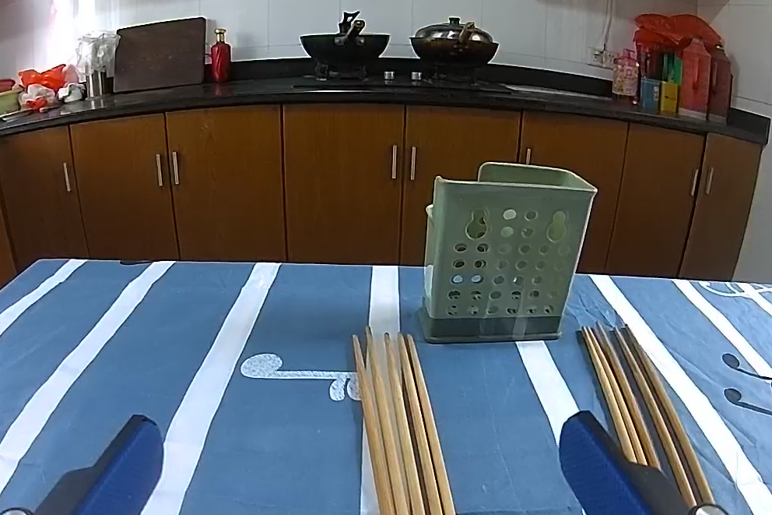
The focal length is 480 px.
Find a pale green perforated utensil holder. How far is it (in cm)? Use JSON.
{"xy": [496, 256], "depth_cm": 37.7}
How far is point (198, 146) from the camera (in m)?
1.429
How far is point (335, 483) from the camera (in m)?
0.272
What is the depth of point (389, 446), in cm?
29.6
